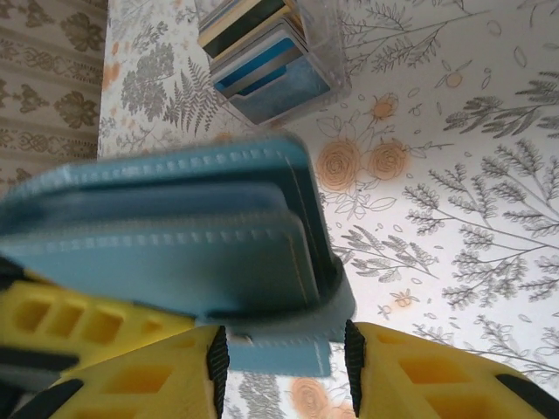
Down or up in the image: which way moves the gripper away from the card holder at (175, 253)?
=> Down
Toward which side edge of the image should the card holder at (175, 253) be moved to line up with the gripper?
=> Right
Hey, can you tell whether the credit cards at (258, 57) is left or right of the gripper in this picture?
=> Left
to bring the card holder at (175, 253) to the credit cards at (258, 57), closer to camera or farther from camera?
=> Farther
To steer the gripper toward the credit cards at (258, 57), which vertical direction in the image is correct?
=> Up
